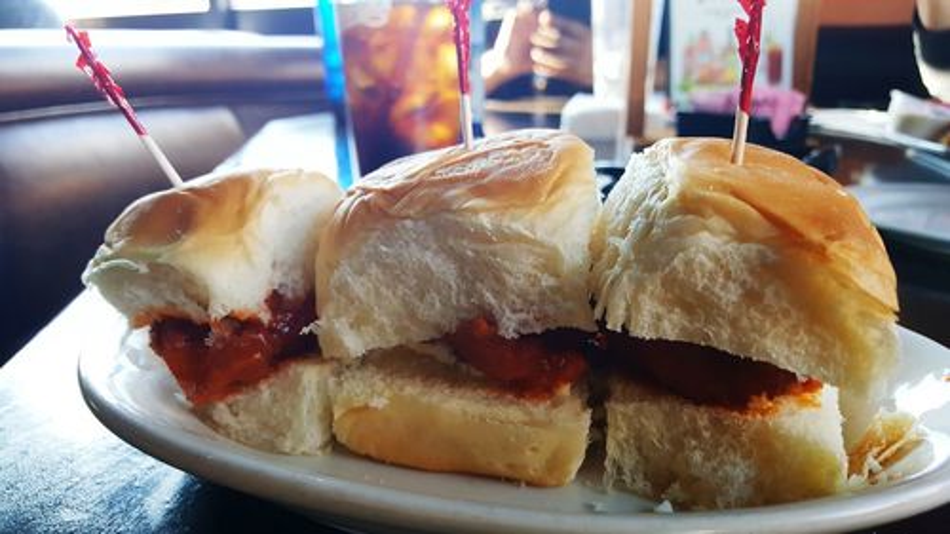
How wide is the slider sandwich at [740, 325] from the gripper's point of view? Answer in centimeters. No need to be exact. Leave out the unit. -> 6
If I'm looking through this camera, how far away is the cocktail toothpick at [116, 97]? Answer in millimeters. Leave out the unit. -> 285
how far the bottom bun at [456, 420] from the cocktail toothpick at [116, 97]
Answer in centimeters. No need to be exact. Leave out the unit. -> 12
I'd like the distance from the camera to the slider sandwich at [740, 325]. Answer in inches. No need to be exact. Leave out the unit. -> 9
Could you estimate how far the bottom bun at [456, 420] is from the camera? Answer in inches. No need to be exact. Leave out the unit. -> 10
